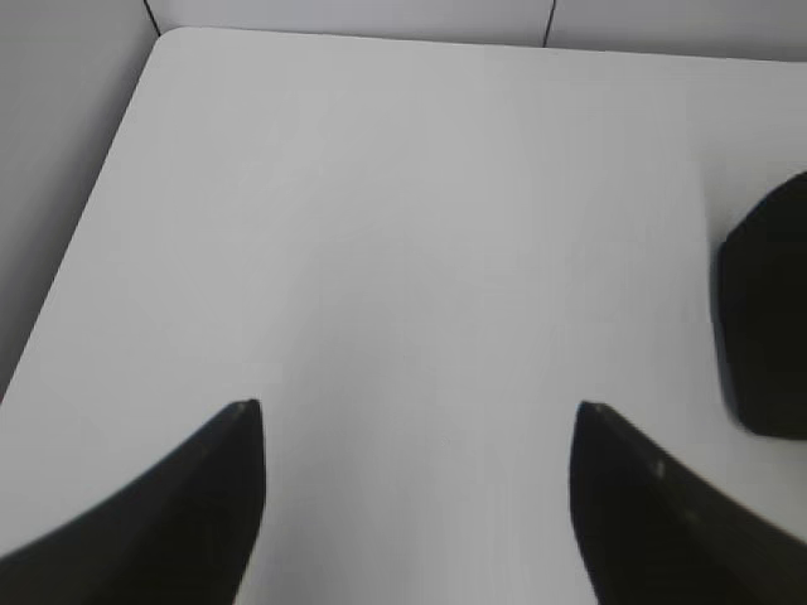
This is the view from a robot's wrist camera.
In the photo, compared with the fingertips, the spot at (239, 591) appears lower.
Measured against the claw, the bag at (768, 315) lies right.
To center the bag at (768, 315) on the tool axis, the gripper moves 8.4 in right and 3.1 in down.
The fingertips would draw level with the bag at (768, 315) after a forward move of 9.5 in.
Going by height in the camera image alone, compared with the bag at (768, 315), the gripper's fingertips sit lower.
